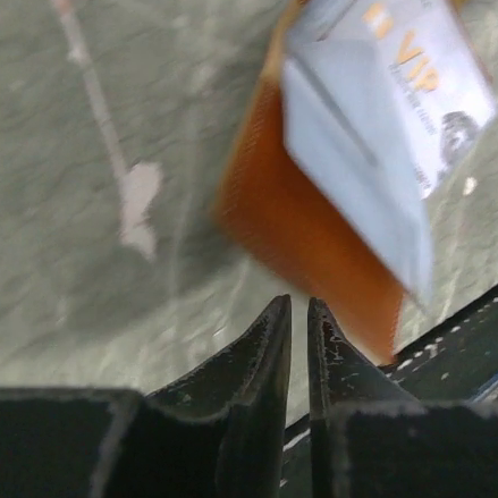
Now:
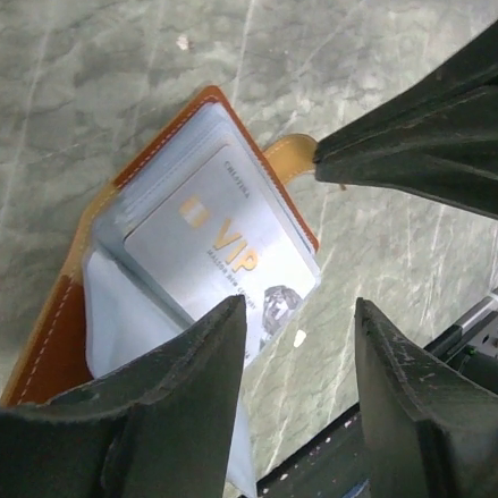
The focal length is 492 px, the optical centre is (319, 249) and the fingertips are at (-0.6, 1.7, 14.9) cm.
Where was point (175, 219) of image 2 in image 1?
[360, 27]
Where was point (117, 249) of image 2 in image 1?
[308, 60]
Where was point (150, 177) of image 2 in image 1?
out of view
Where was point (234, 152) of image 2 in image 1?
out of view
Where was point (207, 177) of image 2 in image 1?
out of view
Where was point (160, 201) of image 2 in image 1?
[347, 6]
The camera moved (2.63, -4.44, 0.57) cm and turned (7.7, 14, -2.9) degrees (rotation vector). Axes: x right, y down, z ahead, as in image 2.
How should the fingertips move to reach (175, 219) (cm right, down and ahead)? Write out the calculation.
Match in image 1: (360, 27)
Lens distortion: small
Corrected for the turn = (360, 27) rotated by (-7.7, -14, 2.9) degrees = (249, 101)
Parallax in y = 101 - 219 = -118 px
Pixels from centre = 101 - 249 = -148 px
Depth = (focal length * move down - pixels from centre * move ahead) / parallax = (492 * (-4.44) - (-148) * 0.57) / (-118) = (-2184.48 - (-84.36)) / (-118) = -2100.12 / (-118) = 17.8 cm
Right of the camera = (x - centre x) * depth / focal length = (175 - 319) * 17.8 / 492 = -5.2 cm
Down from the camera = (y - centre y) * depth / focal length = (219 - 249) * 17.8 / 492 = -1.1 cm
From the fingertips = (right, down, depth) - fingertips = (-5.2, -1.1, 17.8) - (-0.6, 1.7, 14.9) = (-4.6, -2.8, 2.9) cm
Between the fingers? no
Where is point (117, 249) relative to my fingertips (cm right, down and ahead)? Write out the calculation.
Match in image 1: (308, 60)
Lens distortion: small
Corrected for the turn = (308, 60) rotated by (-7.7, -14, 2.9) degrees = (196, 125)
Parallax in y = 125 - 249 = -124 px
Pixels from centre = 125 - 249 = -124 px
Depth = (focal length * move down - pixels from centre * move ahead) / parallax = (492 * (-4.44) - (-124) * 0.57) / (-124) = (-2184.48 - (-70.68)) / (-124) = -2113.8 / (-124) = 17.0 cm
Right of the camera = (x - centre x) * depth / focal length = (117 - 319) * 17.0 / 492 = -7.0 cm
Down from the camera = (y - centre y) * depth / focal length = (249 - 249) * 17.0 / 492 = 0.0 cm
From the fingertips = (right, down, depth) - fingertips = (-7.0, 0.0, 17.0) - (-0.6, 1.7, 14.9) = (-6.4, -1.7, 2.1) cm
Between the fingers? no
